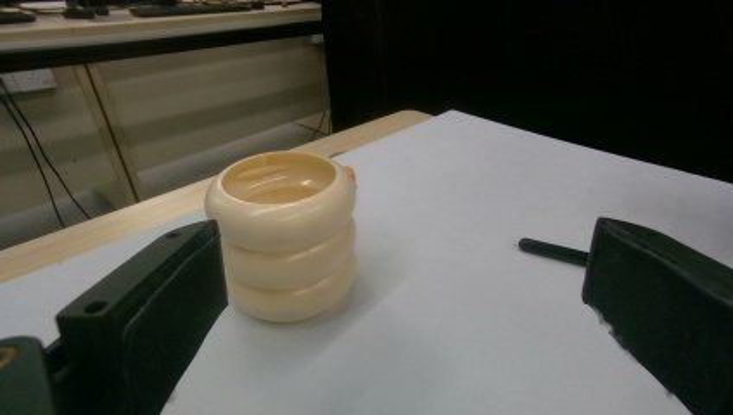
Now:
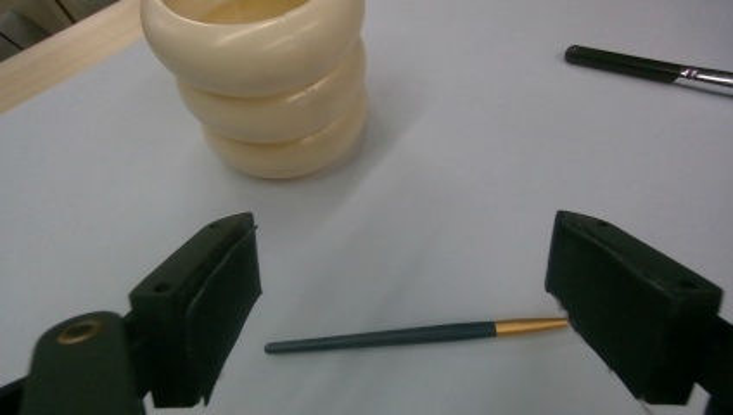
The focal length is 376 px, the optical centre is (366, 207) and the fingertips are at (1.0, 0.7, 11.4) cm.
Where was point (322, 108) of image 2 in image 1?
[317, 266]
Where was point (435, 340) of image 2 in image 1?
out of view
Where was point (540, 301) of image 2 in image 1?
out of view
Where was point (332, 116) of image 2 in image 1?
[325, 274]
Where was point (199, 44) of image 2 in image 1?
[240, 214]
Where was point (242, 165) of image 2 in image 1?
[250, 308]
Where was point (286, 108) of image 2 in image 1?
[289, 263]
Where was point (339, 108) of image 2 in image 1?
[331, 268]
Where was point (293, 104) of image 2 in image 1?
[295, 261]
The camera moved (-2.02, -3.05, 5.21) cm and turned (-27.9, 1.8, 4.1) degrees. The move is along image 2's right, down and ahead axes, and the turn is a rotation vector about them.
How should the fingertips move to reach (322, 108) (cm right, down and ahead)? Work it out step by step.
Same point in image 1: (317, 266)
Lens distortion: small
Without the rotation = (317, 266) rotated by (27.9, -1.8, -4.1) degrees = (300, 82)
Shift in y = 82 - 108 = -26 px
Pixels from centre = 82 - 207 = -125 px
Depth = (focal length * move down - pixels from centre * move ahead) / shift = (376 * (-3.05) - (-125) * 5.21) / (-26) = (-1146.8 - (-651.25)) / (-26) = -495.55 / (-26) = 19.1 cm
Right of the camera = (x - centre x) * depth / focal length = (322 - 366) * 19.1 / 376 = -2.2 cm
Down from the camera = (y - centre y) * depth / focal length = (108 - 207) * 19.1 / 376 = -5.0 cm
Offset = (right, down, depth) - fingertips = (-2.2, -5.0, 19.1) - (1.0, 0.7, 11.4) = (-3.2, -5.7, 7.7) cm
Would closing now pinch that exact spot? no
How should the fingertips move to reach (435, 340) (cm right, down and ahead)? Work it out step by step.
Same point in image 1: out of view, so can't triangulate
Depth ~ 18.0 cm
Right of the camera = (x - centre x) * depth / focal length = (435 - 366) * 18.0 / 376 = 3.3 cm
Down from the camera = (y - centre y) * depth / focal length = (340 - 207) * 18.0 / 376 = 6.4 cm
Offset = (right, down, depth) - fingertips = (3.3, 6.4, 18.0) - (1.0, 0.7, 11.4) = (2.3, 5.7, 6.6) cm
Would closing now pinch that exact spot? no
